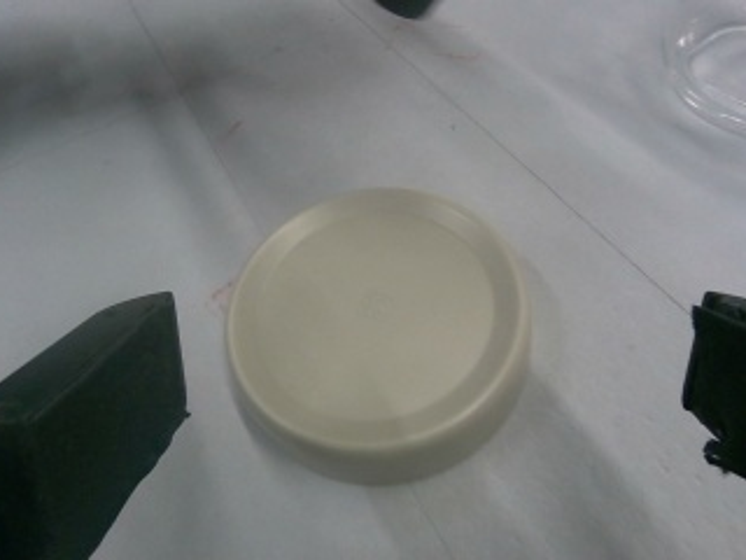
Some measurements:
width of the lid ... 7.8 cm
